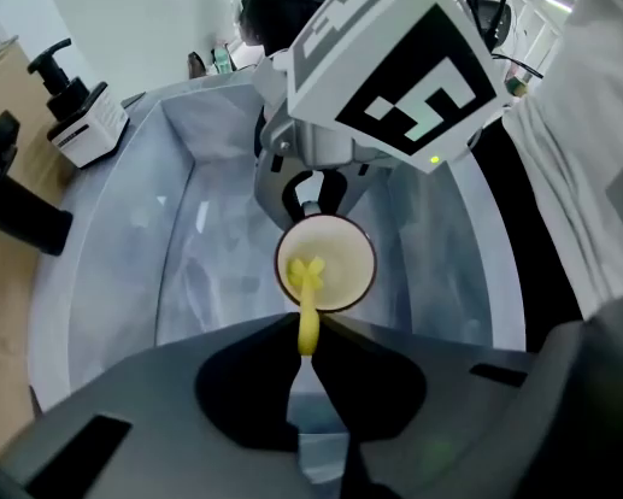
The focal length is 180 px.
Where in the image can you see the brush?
(306, 277)

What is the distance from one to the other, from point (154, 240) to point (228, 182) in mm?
144

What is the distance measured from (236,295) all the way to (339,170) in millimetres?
190

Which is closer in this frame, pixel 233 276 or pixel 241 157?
pixel 233 276

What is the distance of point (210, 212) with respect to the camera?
0.826 ft

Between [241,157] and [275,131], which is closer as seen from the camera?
[275,131]

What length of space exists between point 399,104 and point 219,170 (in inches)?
11.92

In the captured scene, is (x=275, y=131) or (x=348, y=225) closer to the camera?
(x=275, y=131)

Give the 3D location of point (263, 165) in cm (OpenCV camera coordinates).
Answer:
(-3.4, -5.9, 11.7)

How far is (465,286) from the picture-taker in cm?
13.0

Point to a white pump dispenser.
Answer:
(80, 123)

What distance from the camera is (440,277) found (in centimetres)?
16.3

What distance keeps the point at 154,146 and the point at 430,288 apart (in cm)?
38.2

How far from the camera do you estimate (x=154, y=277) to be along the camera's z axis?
0.663ft

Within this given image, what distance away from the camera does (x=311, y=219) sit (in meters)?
0.151

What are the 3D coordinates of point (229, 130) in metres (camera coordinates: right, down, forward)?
(-0.124, -0.177, 0.223)

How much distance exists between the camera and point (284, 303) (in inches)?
8.68

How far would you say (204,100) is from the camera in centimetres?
17.0

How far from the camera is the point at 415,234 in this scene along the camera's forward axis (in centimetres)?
20.6
